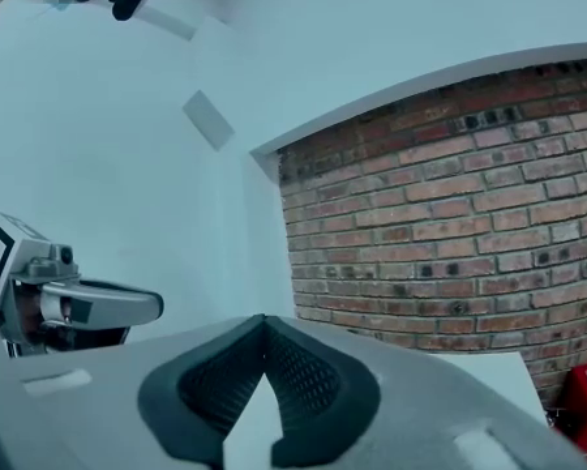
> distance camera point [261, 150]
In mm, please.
I'd say 724 mm.
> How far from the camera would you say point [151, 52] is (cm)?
Estimated at 50 cm.
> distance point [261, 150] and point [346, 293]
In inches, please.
That's roughly 24 in.
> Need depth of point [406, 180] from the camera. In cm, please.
It's about 56 cm away.
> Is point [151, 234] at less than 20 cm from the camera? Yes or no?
no
